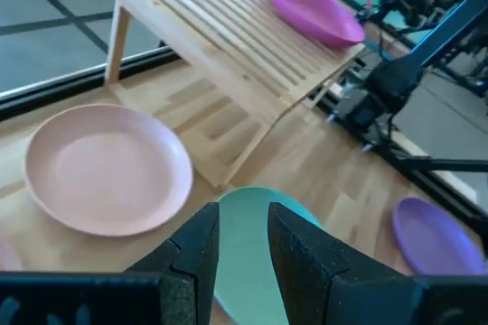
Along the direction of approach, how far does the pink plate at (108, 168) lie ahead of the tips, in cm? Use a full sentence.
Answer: Along the tool axis, the pink plate at (108, 168) sits beyond the tool tip by 25.8 centimetres.
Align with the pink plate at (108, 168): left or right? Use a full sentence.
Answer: The side of the gripper that the pink plate at (108, 168) is on is the left.
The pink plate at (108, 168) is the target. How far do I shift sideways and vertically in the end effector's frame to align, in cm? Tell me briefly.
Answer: The gripper should go 15.6 centimetres left and 7.8 centimetres down.
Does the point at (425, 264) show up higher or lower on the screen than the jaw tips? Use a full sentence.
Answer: The point at (425, 264) is lower in the frame.
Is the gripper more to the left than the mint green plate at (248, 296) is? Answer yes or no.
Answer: yes
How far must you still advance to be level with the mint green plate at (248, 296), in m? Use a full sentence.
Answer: Measured along the approach axis, the fingertips are short of the mint green plate at (248, 296) by 0.176 metres.
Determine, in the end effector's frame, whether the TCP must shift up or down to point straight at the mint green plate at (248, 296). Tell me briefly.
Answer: Move down.
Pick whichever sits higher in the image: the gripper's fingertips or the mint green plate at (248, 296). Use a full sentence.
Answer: The gripper's fingertips are higher in the image.
